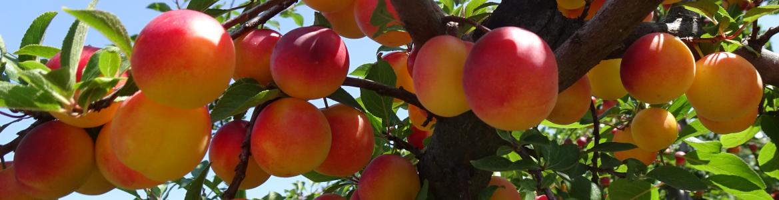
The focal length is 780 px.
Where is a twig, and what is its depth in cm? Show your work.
Pixel: (465, 21)
Endpoints: (442, 18), (490, 29)
Span in the image = sqrt((490 - 442)**2 + (29 - 18)**2) = 49 px
Real span ~ 2.5 cm
Distance = focal length * real span / span in the image = 780 * 2.5 / 49 = 39.8 cm
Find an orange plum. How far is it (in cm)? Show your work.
Pixel: (511, 79)
Endpoints: (505, 27), (517, 129)
Span in the image = sqrt((517 - 505)**2 + (129 - 27)**2) = 103 px
Real span ~ 4.2 cm
Distance = focal length * real span / span in the image = 780 * 4.2 / 103 = 31.8 cm
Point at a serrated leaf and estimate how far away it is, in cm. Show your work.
Pixel: (106, 27)
Endpoints: (62, 9), (132, 45)
Span in the image = sqrt((132 - 62)**2 + (45 - 9)**2) = 79 px
Real span ~ 3.2 cm
Distance = focal length * real span / span in the image = 780 * 3.2 / 79 = 31.6 cm
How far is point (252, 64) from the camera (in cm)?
42.1
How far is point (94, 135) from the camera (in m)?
0.387
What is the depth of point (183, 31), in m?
0.319
